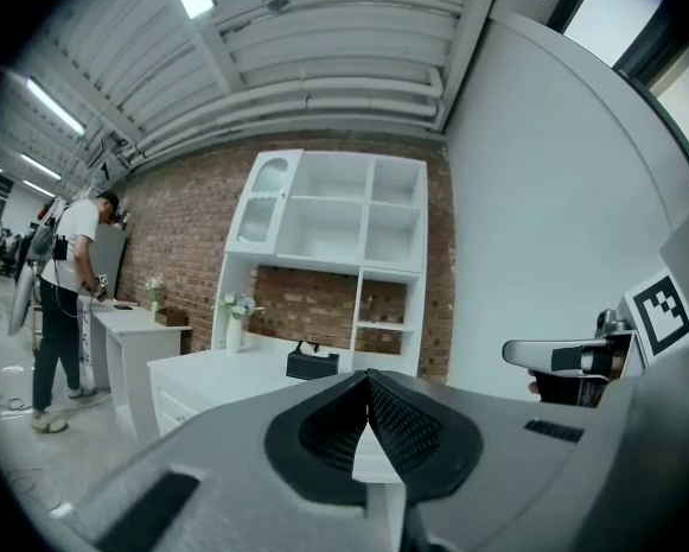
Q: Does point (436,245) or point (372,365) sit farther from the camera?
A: point (436,245)
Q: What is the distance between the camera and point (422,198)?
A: approximately 80.2 cm
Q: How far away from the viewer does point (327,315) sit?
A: approximately 103.1 cm
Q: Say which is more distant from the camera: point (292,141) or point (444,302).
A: point (292,141)
